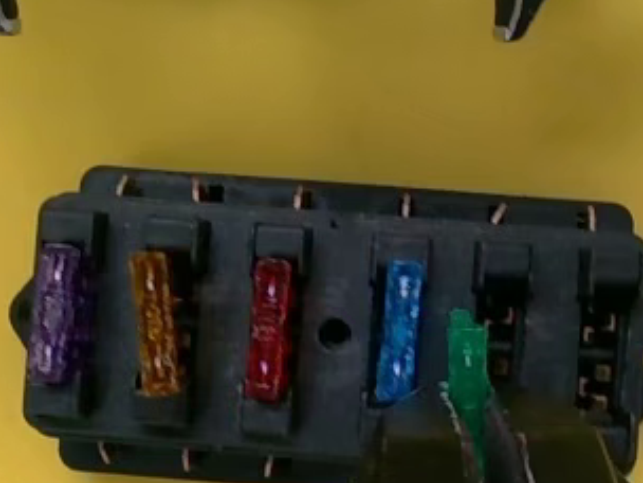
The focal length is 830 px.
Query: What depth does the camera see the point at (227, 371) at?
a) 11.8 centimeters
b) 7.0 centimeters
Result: a)
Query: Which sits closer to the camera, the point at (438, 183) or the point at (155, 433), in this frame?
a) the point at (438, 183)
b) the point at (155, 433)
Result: b)
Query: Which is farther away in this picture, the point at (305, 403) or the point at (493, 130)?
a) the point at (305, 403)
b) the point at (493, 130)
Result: b)
